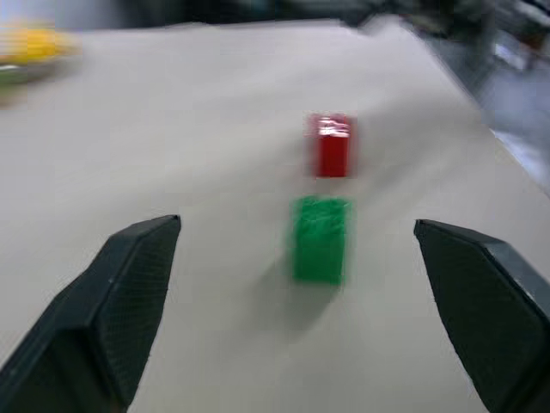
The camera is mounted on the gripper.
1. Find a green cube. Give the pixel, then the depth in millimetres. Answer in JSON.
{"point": [320, 238], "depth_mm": 166}
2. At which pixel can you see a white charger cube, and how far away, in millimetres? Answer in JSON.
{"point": null, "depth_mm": null}
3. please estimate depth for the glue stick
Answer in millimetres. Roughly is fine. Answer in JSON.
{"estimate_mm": null}
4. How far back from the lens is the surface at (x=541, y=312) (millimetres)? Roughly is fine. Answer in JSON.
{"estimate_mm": 58}
